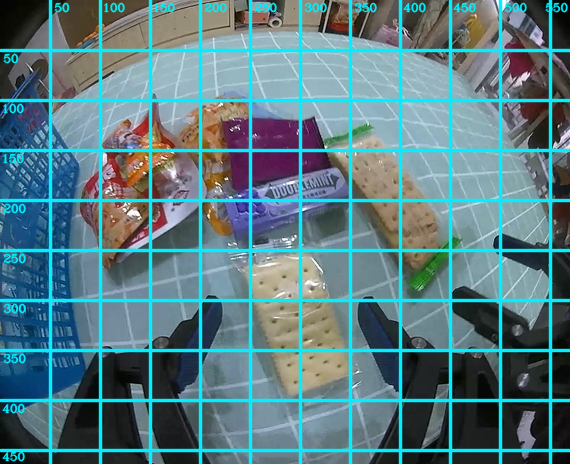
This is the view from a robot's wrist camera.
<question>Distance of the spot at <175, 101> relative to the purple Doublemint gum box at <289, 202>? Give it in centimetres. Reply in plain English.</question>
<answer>Estimated: 20.2 cm.</answer>
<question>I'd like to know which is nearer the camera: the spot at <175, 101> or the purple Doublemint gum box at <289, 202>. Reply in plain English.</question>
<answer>I'd say the purple Doublemint gum box at <289, 202>.</answer>
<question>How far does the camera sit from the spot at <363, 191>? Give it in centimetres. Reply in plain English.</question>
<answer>14.9 cm.</answer>
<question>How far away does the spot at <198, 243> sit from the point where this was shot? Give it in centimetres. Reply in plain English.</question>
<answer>14.3 cm.</answer>
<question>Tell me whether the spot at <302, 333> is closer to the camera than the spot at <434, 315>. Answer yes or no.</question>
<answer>Yes</answer>
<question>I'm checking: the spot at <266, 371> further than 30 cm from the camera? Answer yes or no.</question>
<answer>No</answer>
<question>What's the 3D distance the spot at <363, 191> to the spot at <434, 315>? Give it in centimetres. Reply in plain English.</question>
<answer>roughly 11.5 cm</answer>
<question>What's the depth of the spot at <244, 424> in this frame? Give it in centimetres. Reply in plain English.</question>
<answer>I'd estimate 11.1 cm.</answer>
